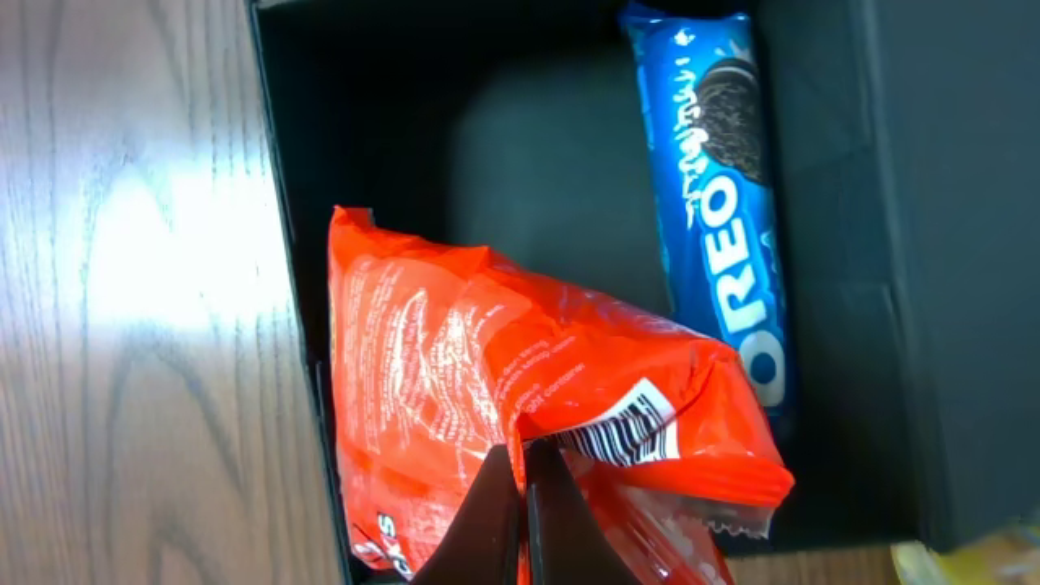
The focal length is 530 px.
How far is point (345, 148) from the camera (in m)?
0.226
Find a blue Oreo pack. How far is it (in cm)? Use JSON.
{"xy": [699, 75], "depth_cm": 18.9}
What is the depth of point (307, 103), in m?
0.195
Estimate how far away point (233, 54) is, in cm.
25.6
